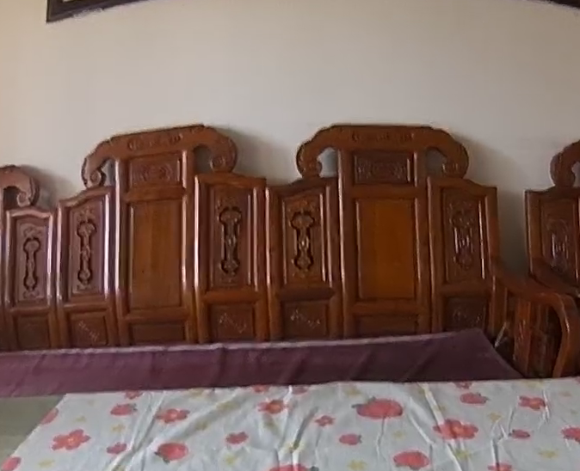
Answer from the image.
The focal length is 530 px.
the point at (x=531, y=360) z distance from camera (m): 1.166
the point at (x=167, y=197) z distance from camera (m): 1.638
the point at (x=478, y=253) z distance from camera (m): 1.542
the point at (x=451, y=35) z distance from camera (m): 1.588
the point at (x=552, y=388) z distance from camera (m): 0.857
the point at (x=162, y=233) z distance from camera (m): 1.630
